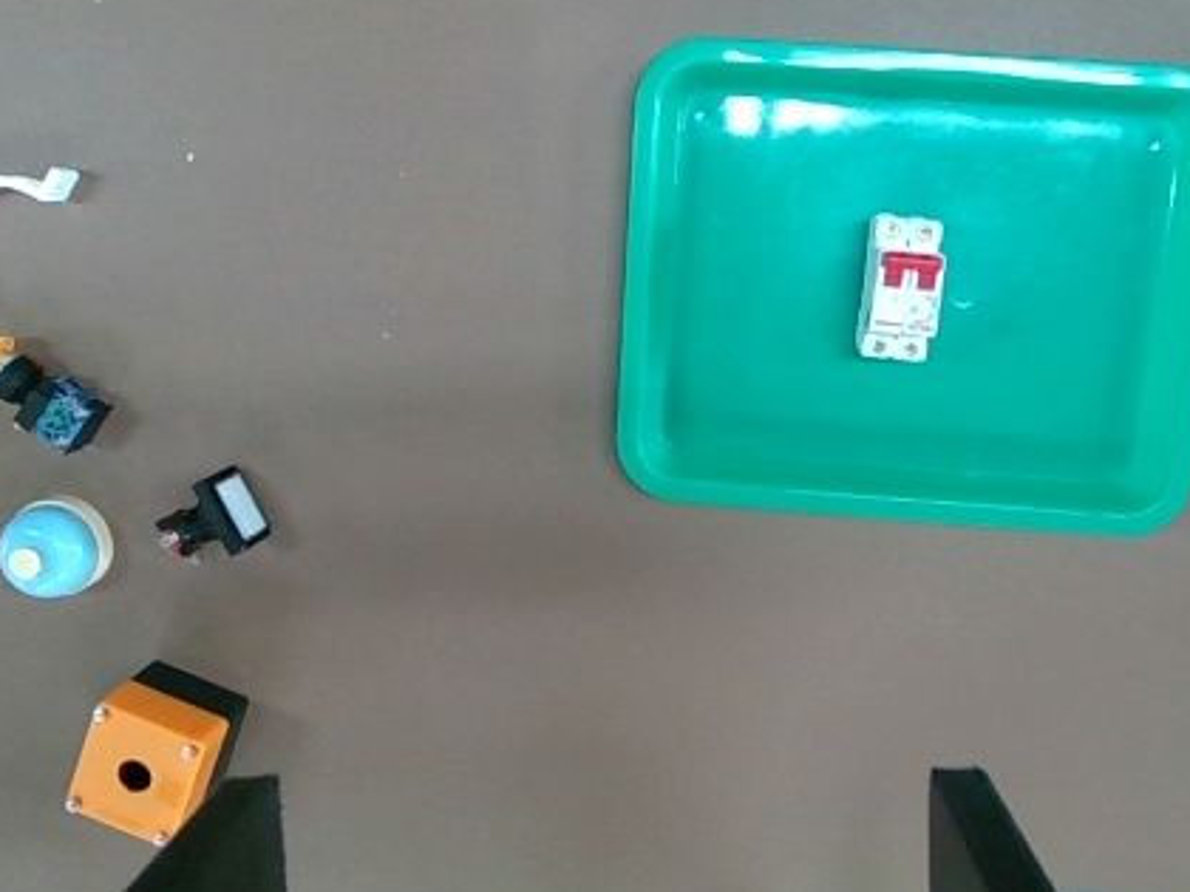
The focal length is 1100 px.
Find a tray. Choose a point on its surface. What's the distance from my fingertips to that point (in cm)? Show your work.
Where the fingertips would meet: at (605, 791), depth ≈ 16.4 cm
Tray: at (1078, 182), depth ≈ 62.1 cm
Forward = object depth − fingertip depth = 62.1 − 16.4 = 45.7 cm
Right of the fingertips ≈ 23.8 cm
Down from the fingertips ≈ -17.9 cm
Total distance = √(forward² + right² + down²) = √(45.7² + 23.8² + (-17.9)²) = 54.5 cm
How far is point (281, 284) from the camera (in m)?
0.666
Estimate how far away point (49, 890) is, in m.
0.753
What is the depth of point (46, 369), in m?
0.686
